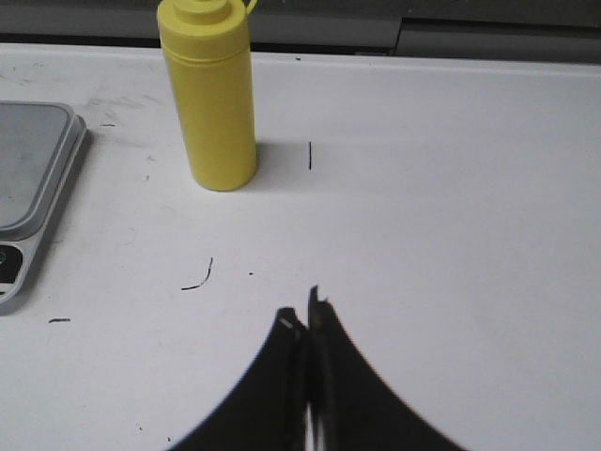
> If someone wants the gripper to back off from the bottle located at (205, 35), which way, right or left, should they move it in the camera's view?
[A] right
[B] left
[A]
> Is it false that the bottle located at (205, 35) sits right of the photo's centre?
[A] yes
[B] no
[A]
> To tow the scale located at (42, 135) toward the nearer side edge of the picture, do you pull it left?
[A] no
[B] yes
[B]
